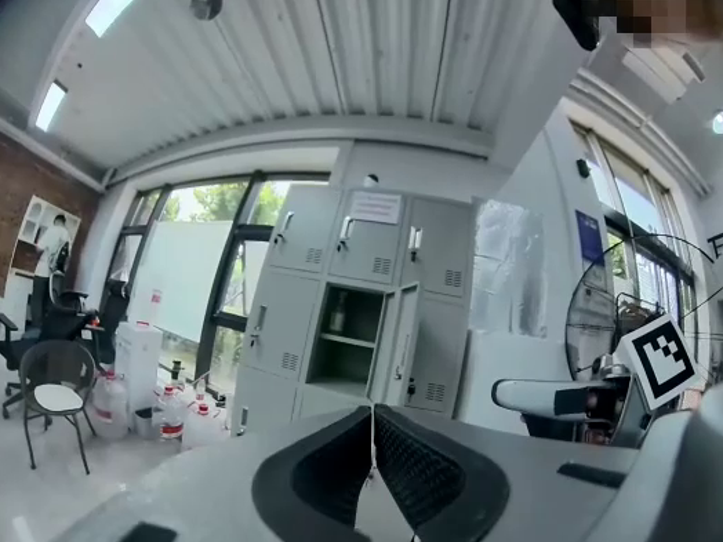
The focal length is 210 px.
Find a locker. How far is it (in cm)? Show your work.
Location: (278, 328)
Endpoints: (268, 371), (289, 275)
Span in the image = sqrt((289 - 268)^2 + (371 - 275)^2) = 98 px
Real span ≈ 40.8 cm
Depth = focal length * real span / span in the image = 210 * 40.8 / 98 = 87.4 cm
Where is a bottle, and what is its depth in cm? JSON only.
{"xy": [338, 315], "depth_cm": 90.8}
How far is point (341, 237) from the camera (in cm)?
84.8
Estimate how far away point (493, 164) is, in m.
1.316
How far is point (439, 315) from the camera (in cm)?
76.5
